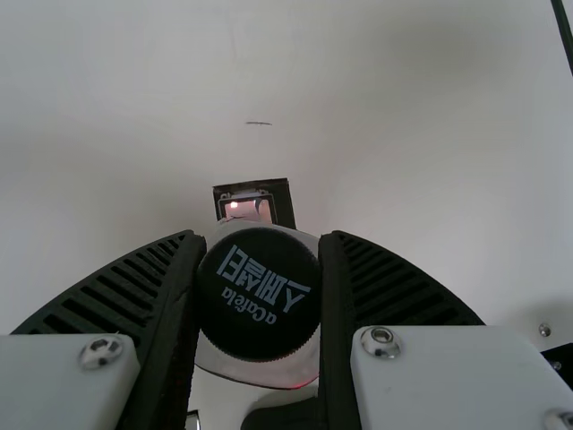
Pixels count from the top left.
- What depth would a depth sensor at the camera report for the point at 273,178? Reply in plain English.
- 336mm.
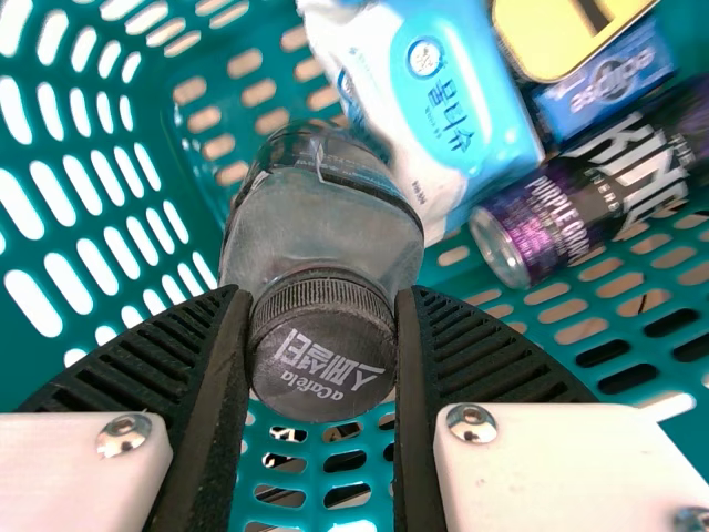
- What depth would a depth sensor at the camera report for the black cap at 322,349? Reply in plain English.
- 107mm.
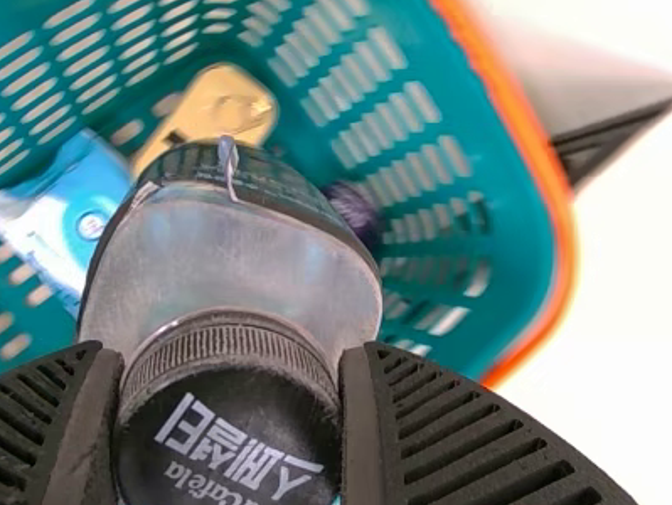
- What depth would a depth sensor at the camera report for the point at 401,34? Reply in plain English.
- 347mm.
